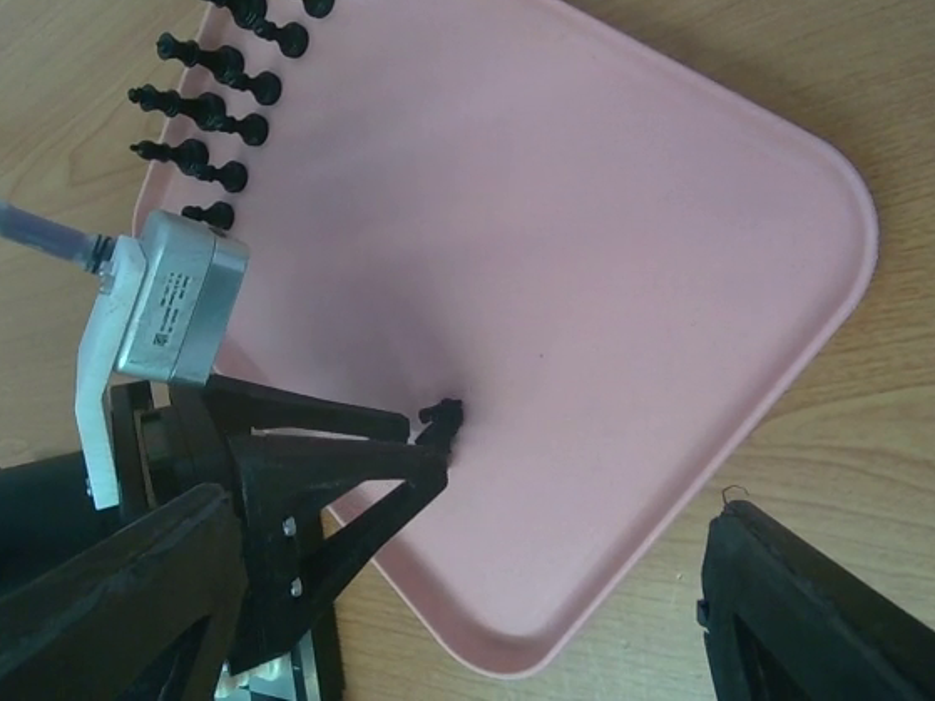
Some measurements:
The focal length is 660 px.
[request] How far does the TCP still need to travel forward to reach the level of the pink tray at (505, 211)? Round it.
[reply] 16cm
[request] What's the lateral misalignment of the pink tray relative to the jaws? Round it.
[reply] 1cm to the right
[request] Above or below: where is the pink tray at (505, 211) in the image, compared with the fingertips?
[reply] above
